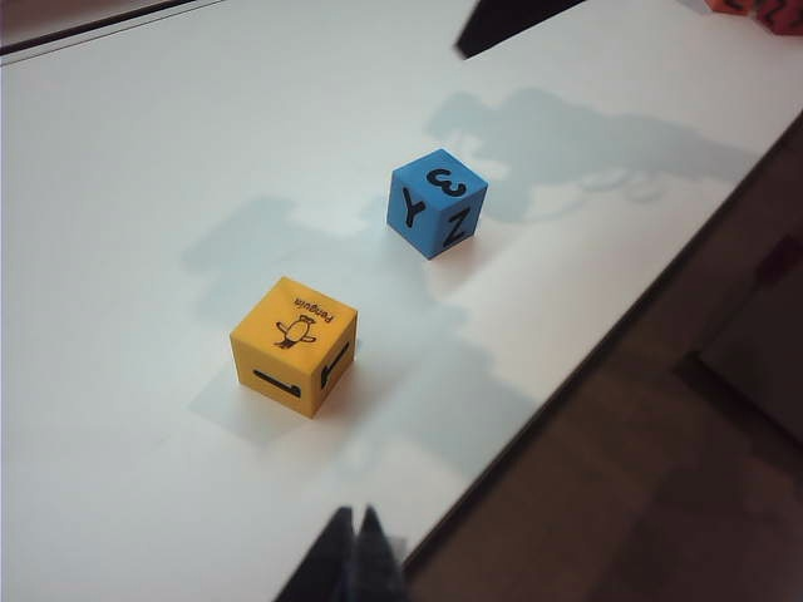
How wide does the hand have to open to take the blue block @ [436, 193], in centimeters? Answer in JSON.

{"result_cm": 7.7}

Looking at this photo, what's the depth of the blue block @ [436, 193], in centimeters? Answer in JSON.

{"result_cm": 39.6}

